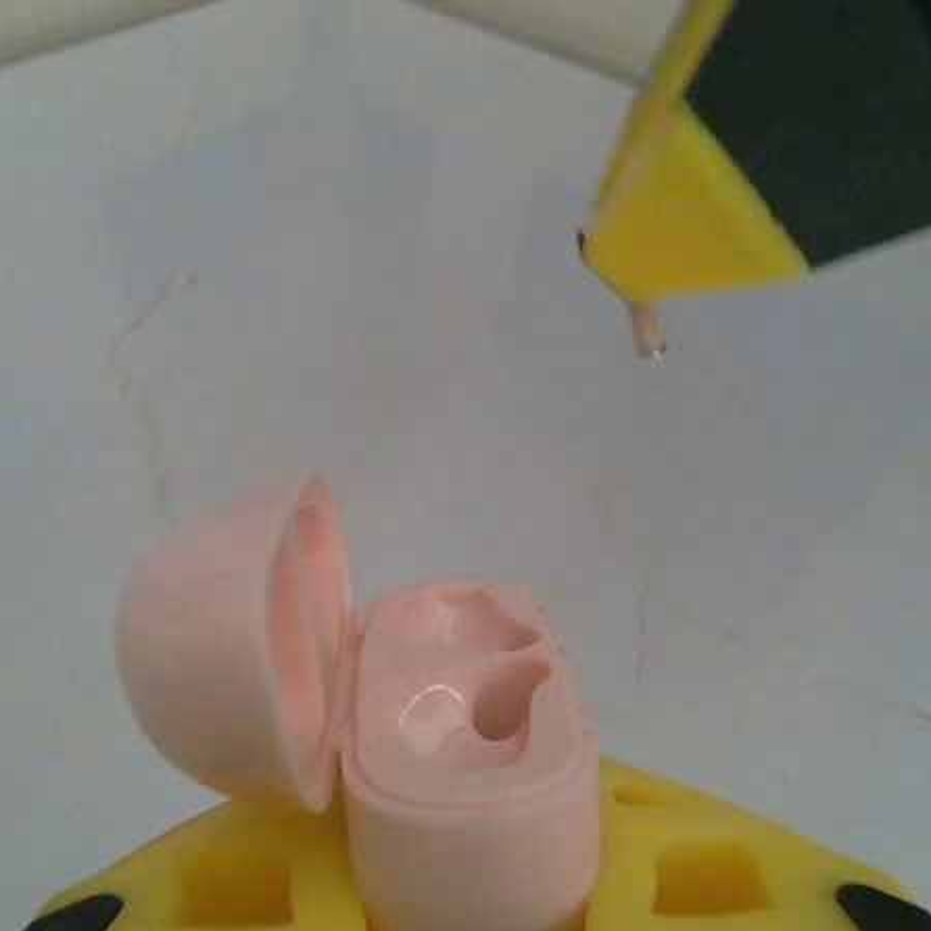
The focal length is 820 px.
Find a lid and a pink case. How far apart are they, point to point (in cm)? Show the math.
Lid: pixel (236, 614), depth: about 5.7 cm
Pink case: pixel (445, 704), depth: about 6.9 cm
Offset in the image plane: about 1.7 cm
Depth offset = 6.9 - 5.7 = 1.2 cm
Straight-line distance = sqrt(offset in the image plane^2 + depth offset^2) = sqrt(1.7^2 + 1.2^2) = 2.1 cm
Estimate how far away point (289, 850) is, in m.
0.07
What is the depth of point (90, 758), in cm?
23.1
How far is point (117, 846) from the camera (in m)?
0.22
